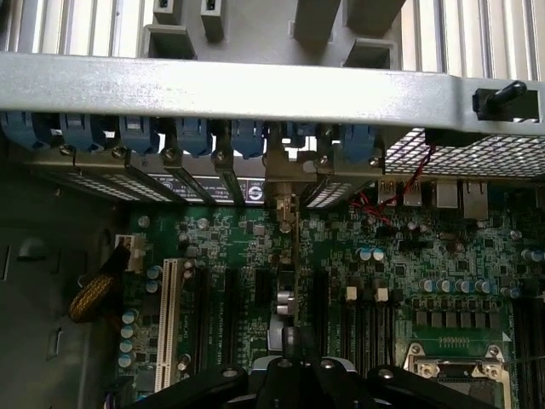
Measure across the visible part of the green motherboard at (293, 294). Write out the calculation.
Real size ≈ 28.2 cm
Endpoints: (124, 302), (520, 284)
Size in the image = √((520 - 124)² + (302 - 284)²) = 396 px
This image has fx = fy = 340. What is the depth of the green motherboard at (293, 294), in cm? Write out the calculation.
Distance = focal length · real size / size in the image = 340 · 28.2 / 396 = 24.2 cm
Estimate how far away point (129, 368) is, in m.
0.221
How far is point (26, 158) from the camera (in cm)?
12.9
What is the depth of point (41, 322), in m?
0.158
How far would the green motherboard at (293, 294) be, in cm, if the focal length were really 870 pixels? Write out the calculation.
Distance = focal length · real size / size in the image = 870 · 28.2 / 396 = 62.0 cm
